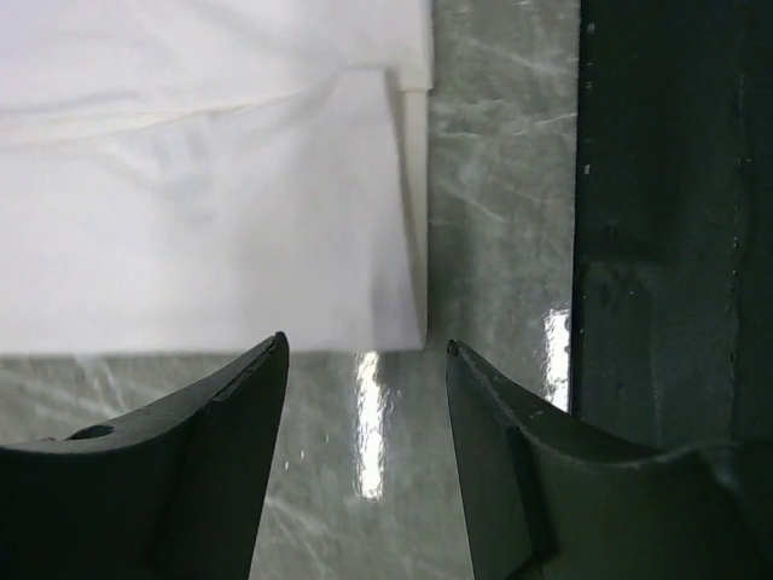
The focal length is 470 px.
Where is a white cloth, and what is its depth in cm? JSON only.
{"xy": [208, 232], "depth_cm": 24.8}
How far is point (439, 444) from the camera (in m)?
0.231
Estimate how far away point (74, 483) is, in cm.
4.9
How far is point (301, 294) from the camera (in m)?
0.241
